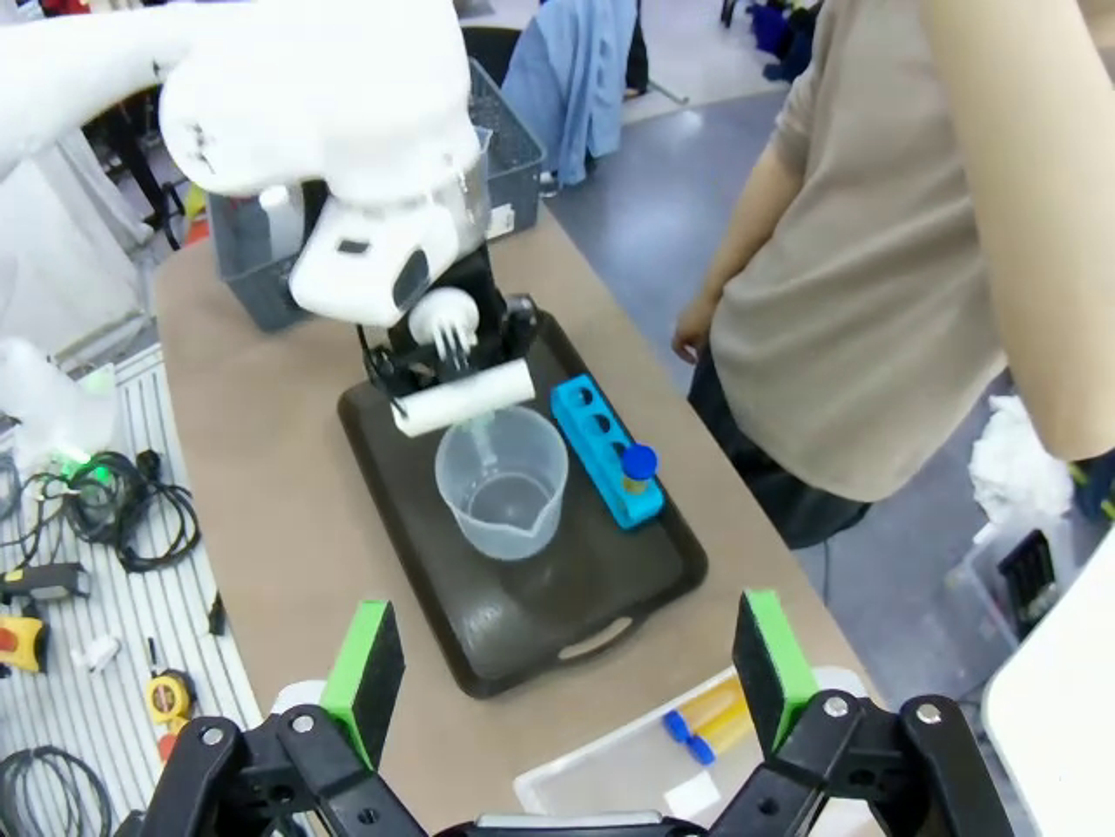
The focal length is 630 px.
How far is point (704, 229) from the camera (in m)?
2.110
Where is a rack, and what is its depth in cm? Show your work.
Location: (603, 445)
Opposite edges: (566, 383), (646, 518)
Size in pixels = √((646 - 566)² + (518 - 383)²) = 157 px
Physical size ≈ 17.2 cm
Depth = focal length · physical size / size in pixels = 630 · 17.2 / 157 = 69.0 cm
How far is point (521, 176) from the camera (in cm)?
77.5
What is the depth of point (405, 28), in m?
0.244
